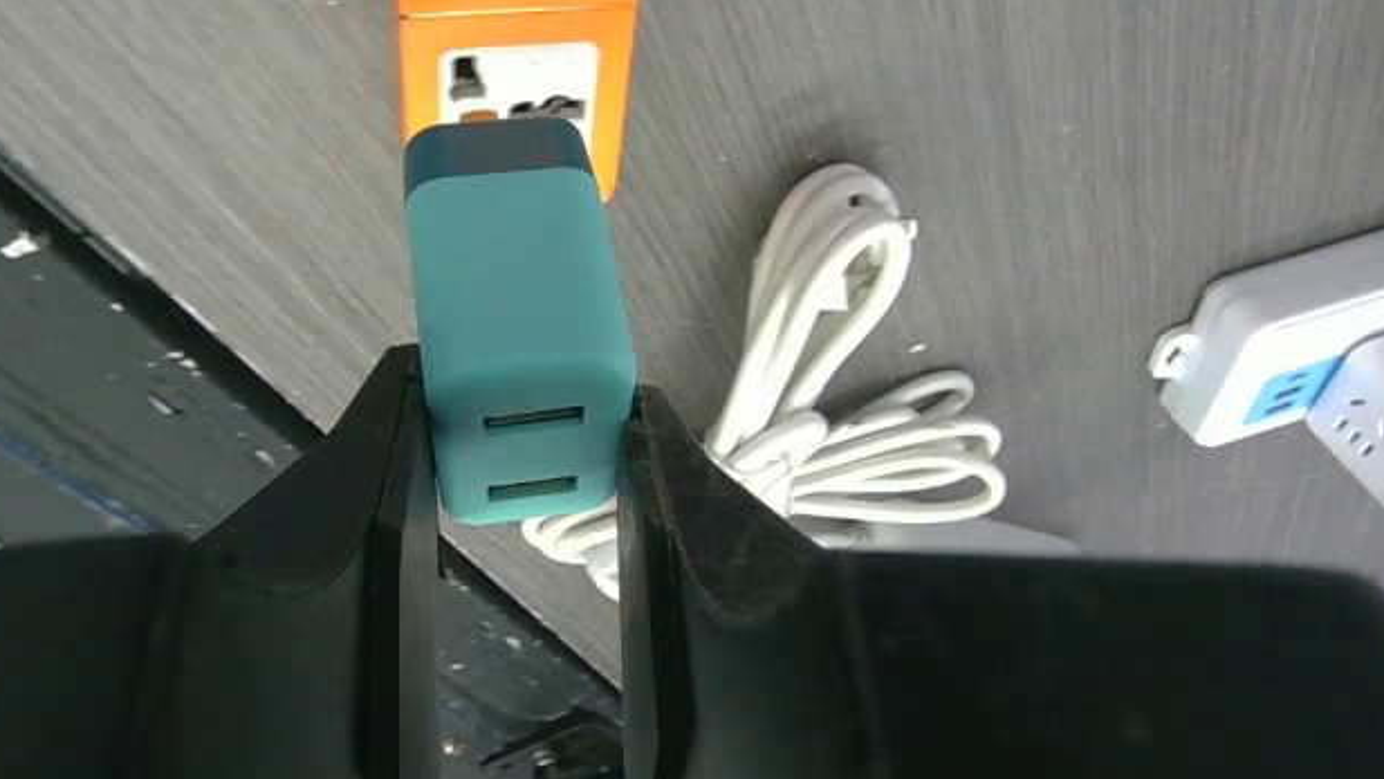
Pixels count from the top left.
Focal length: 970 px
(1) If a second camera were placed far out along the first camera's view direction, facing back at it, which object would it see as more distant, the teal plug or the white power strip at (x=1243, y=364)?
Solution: the teal plug
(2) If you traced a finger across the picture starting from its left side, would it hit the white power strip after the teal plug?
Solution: yes
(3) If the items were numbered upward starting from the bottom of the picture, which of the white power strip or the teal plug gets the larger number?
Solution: the teal plug
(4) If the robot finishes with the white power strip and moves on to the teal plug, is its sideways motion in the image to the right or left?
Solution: left
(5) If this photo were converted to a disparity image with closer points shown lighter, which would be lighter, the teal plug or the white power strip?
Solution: the teal plug
